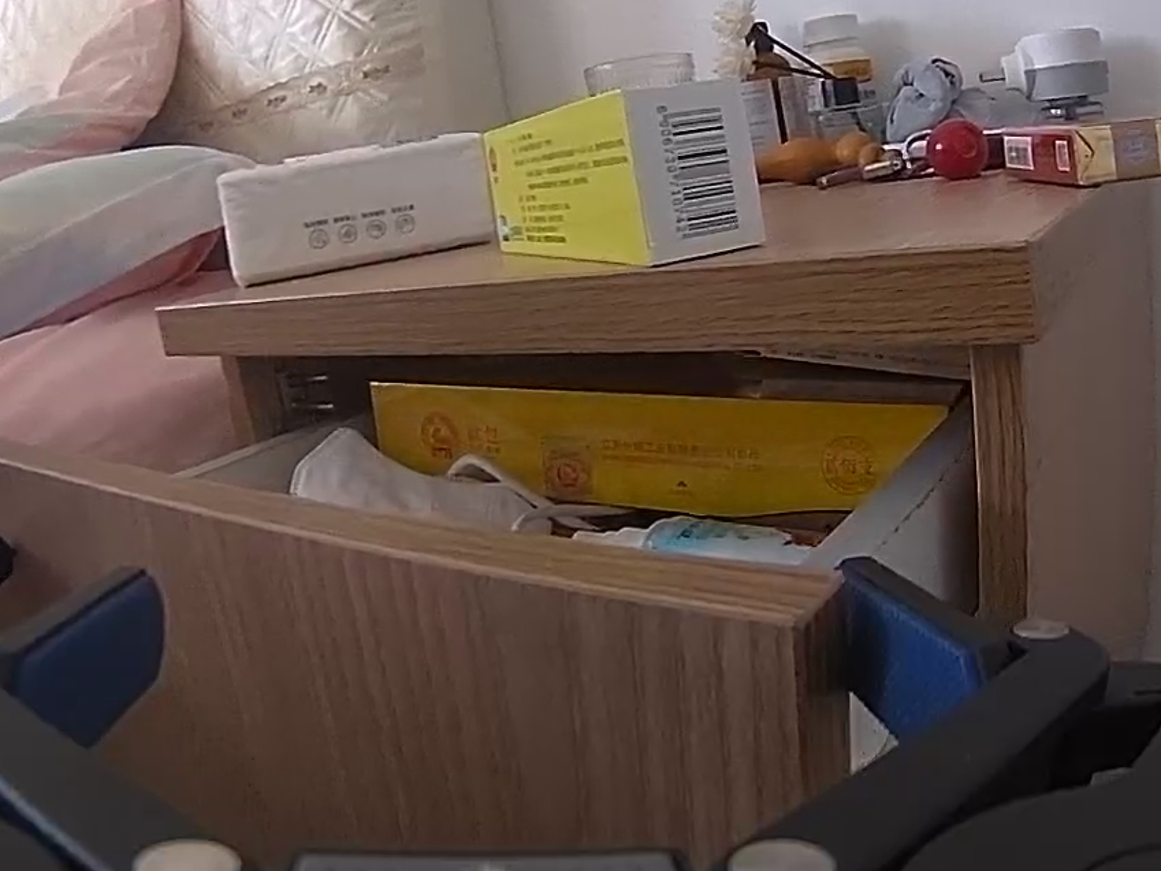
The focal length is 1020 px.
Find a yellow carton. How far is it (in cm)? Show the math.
Location: (618, 174)
Edge pixels: (611, 91), (635, 263)
Size in the image = sqrt((635 - 611)**2 + (263 - 91)**2) = 174 px
Physical size ~ 5.0 cm
Depth = focal length * physical size / size in the image = 1020 * 5.0 / 174 = 29.3 cm
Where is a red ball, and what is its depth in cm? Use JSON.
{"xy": [952, 149], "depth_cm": 43.1}
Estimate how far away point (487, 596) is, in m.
0.137
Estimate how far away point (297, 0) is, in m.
0.816
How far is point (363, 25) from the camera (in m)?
0.785
